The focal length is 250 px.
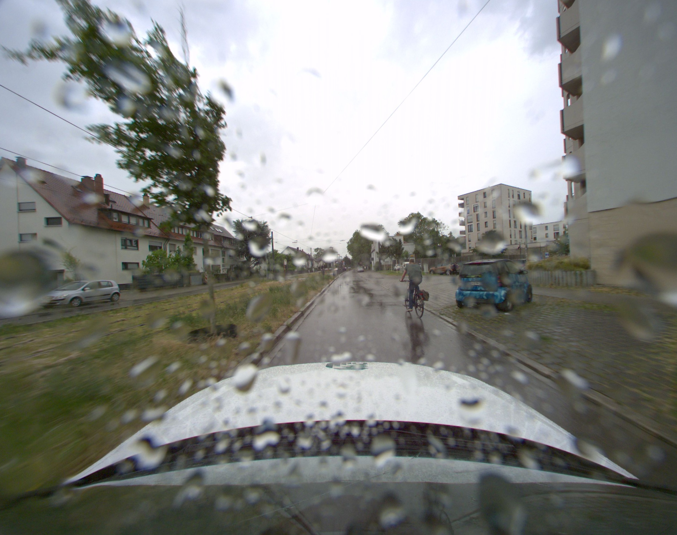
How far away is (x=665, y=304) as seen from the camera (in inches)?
260

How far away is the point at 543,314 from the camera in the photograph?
6.67 m

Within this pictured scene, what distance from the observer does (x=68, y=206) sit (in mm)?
23714

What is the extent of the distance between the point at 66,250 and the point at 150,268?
6815 millimetres

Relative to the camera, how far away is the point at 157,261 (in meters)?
28.6

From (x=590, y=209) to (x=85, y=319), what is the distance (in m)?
21.1

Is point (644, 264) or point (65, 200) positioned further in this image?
point (65, 200)

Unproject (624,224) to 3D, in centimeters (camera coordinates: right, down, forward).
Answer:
(1113, -161, 1001)

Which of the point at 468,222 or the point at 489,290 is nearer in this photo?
the point at 489,290

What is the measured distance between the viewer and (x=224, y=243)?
2013 inches

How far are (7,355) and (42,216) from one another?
26.5 meters

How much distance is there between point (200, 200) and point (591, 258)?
14639mm

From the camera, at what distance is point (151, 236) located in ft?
102

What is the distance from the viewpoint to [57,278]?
22.6m

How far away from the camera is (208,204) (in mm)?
4776

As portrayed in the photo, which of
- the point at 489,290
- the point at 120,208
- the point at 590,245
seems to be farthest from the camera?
the point at 120,208

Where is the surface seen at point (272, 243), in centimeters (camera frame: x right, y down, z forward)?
(-1559, -482, 5586)

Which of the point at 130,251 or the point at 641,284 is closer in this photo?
the point at 641,284

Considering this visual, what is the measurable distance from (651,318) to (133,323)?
14.3 m

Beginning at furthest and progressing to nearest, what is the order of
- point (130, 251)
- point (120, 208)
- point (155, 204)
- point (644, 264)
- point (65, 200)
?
point (120, 208), point (130, 251), point (65, 200), point (644, 264), point (155, 204)

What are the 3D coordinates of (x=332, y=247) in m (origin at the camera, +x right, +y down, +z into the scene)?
(-1.70, -2.80, 38.97)

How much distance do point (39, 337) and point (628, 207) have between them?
2044 centimetres

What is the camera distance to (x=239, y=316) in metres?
7.39
